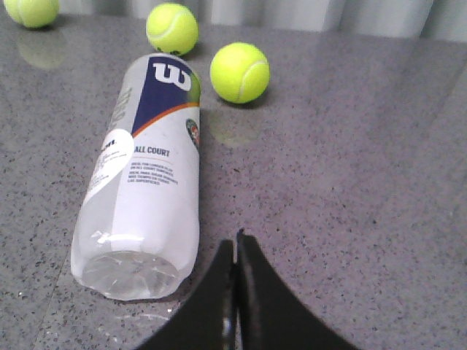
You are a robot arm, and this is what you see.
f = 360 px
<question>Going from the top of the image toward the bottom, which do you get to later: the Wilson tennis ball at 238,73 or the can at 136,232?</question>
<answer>the can</answer>
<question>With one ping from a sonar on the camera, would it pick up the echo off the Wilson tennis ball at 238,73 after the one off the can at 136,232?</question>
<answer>yes</answer>
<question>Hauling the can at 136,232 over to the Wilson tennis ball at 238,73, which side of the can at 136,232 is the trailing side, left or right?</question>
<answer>left</answer>
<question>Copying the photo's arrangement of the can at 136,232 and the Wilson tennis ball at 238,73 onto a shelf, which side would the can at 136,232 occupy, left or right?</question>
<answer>left</answer>
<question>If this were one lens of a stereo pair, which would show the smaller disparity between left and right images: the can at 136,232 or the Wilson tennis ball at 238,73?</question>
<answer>the Wilson tennis ball</answer>
